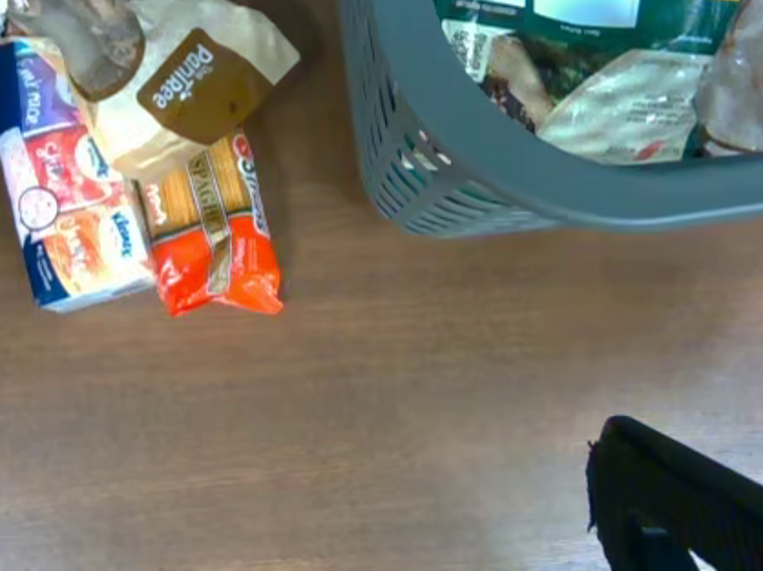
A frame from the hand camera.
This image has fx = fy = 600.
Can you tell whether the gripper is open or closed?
No, too little is visible
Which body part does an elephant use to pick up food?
Its trunk
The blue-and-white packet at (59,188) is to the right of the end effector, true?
Nope.
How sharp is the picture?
The picture is somewhat soft and blurry, though some large print is still readable.
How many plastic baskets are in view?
One
